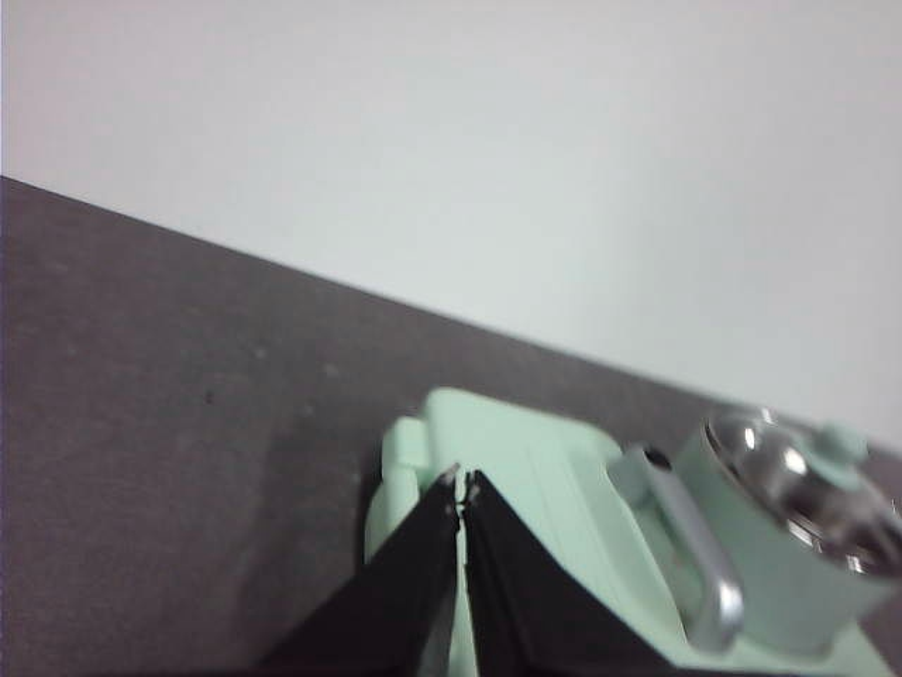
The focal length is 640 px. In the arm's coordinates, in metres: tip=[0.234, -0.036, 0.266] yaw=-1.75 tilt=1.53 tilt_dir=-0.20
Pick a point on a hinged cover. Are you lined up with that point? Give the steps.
Hinged cover: at (543, 487)
Where the gripper would land if lowered straight down: below the picture
Gap right in the picture ~ 0.111 m
Gap up in the picture ~ 0.241 m
Picture right, in the arm's axes = (cos(yaw), sin(yaw)) = (cos(-1.75), sin(-1.75)) = (-0.178, -0.984)
Picture up, in the arm's axes = (-sin(yaw), cos(yaw)) = (0.984, -0.178)
Move = gap right * picture right + gap up * picture up = 0.111 * (-0.178, -0.984) + 0.241 * (0.984, -0.178) = (0.217, -0.152) m
Goal = tip + move = (0.234, -0.036) + (0.217, -0.152) = (0.451, -0.188) m
Distance to move = sqrt(0.217**2 + (-0.152)**2) = 0.265 m
Lined up (within 0.02 m)? 0.265 >= 0.02, so no
